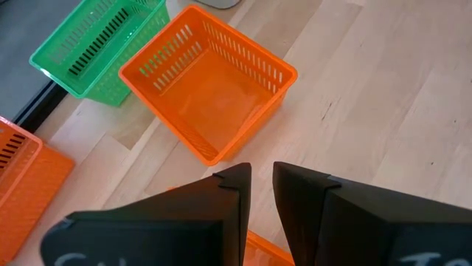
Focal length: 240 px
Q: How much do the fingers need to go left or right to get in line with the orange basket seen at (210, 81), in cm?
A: Left 4 centimeters
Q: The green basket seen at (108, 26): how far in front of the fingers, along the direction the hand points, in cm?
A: ~27 centimeters
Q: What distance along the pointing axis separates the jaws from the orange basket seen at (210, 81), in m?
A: ~0.20 meters
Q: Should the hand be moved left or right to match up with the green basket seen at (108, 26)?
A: Left
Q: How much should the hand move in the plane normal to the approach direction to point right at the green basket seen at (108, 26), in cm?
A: Left 20 centimeters / up 9 centimeters
